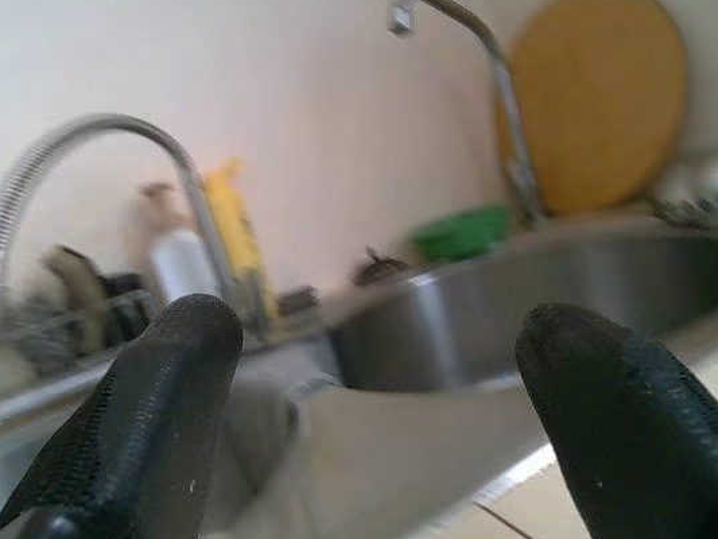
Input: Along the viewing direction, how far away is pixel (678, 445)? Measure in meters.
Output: About 0.064 meters.
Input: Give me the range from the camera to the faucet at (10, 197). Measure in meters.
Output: About 0.403 meters.
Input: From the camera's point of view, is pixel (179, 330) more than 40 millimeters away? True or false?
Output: True.
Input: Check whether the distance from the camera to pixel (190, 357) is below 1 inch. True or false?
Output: False.
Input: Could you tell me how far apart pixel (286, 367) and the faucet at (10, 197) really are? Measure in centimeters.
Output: About 25.1 centimeters.
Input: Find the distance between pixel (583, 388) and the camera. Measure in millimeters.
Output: About 82 millimeters.
